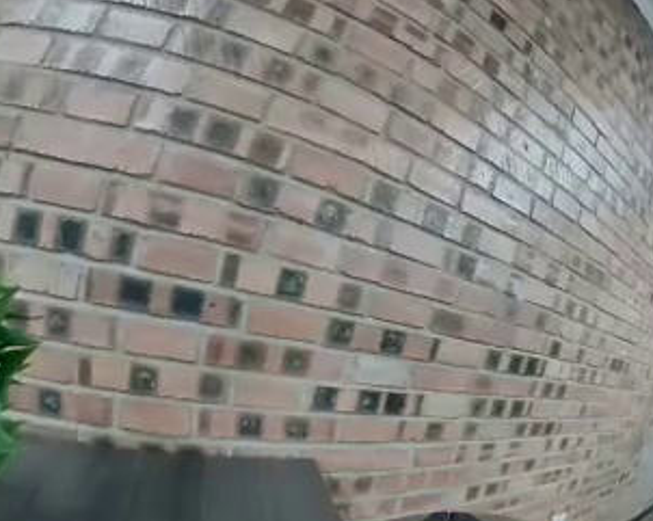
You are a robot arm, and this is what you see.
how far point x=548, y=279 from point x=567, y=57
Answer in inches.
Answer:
23.6in.
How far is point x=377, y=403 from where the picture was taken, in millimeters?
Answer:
566mm.
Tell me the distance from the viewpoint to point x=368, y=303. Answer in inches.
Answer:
22.0in.
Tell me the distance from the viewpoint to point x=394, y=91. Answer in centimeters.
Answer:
56.1cm.
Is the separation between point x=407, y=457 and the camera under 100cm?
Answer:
Yes.
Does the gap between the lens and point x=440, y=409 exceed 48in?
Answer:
No.
